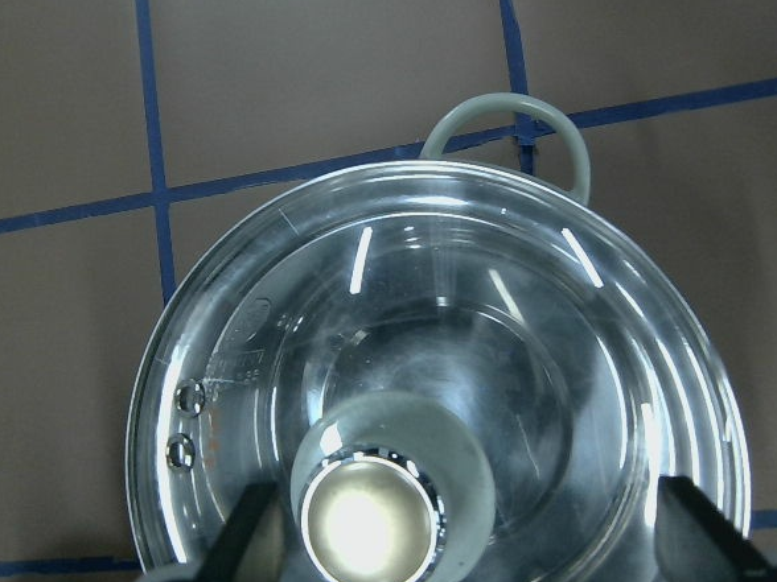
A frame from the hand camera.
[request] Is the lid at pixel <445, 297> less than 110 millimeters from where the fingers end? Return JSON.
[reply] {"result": false}
